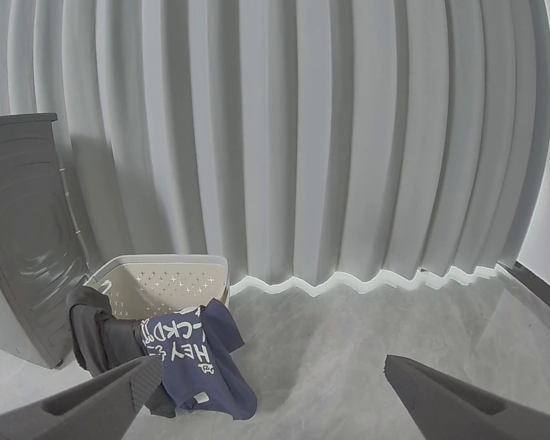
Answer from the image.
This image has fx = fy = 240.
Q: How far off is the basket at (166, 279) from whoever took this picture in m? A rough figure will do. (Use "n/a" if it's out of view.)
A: 0.68
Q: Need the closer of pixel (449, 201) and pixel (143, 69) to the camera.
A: pixel (143, 69)
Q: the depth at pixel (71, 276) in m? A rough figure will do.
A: 0.72
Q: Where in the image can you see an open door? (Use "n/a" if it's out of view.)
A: n/a
